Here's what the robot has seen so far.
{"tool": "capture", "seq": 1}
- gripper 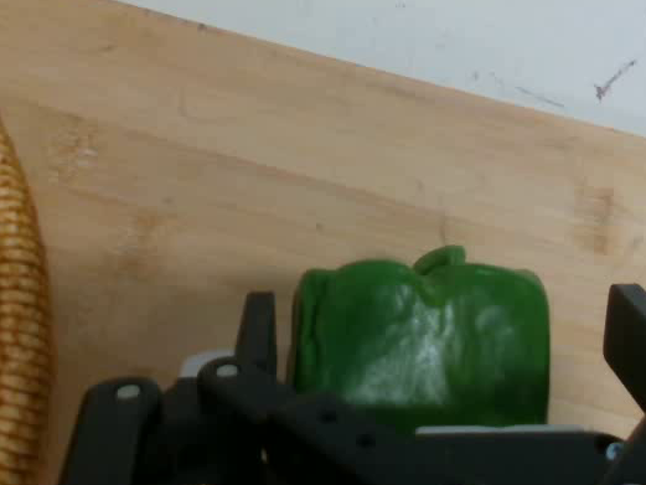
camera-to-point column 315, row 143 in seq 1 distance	24.9 centimetres
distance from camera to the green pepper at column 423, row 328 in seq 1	17.2 centimetres
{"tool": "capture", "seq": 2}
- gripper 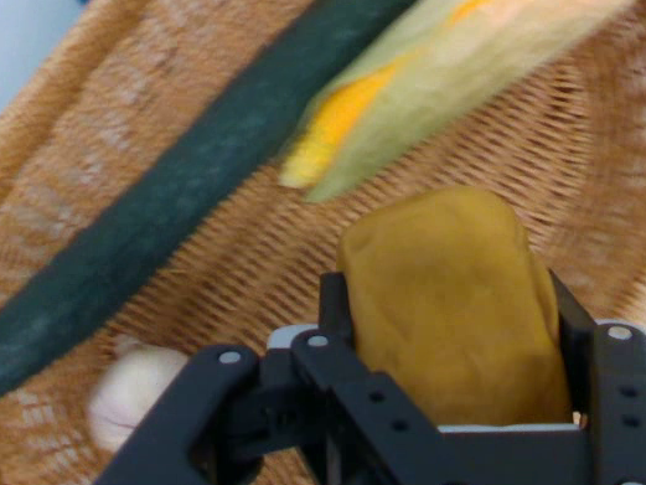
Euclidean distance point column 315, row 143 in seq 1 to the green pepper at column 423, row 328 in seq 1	9.7 centimetres
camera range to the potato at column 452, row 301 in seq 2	16.4 centimetres
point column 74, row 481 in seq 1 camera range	10.5 centimetres
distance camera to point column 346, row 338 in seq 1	17.1 centimetres
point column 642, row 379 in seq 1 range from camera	16.6 centimetres
